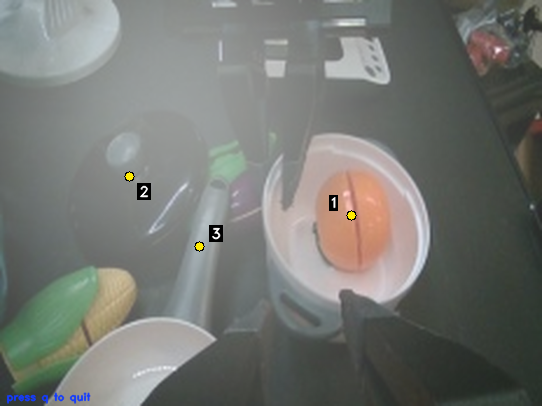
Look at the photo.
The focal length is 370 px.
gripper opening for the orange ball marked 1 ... 5.7 cm
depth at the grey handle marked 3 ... 26.2 cm
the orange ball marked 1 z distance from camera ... 27.5 cm
